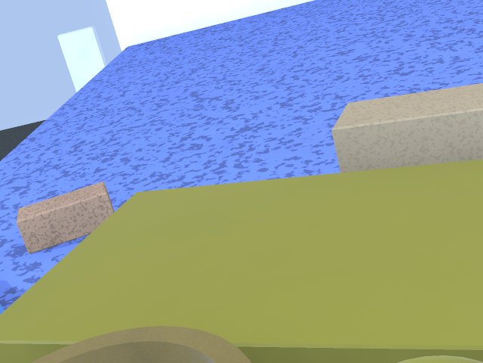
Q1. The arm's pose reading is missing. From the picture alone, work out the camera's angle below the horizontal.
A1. Roughly 20°.

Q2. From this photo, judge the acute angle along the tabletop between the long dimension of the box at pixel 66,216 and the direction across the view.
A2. Roughly 15°.

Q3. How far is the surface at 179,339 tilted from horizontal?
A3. Roughly 0°.

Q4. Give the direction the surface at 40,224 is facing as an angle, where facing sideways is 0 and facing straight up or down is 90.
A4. Roughly 0°.

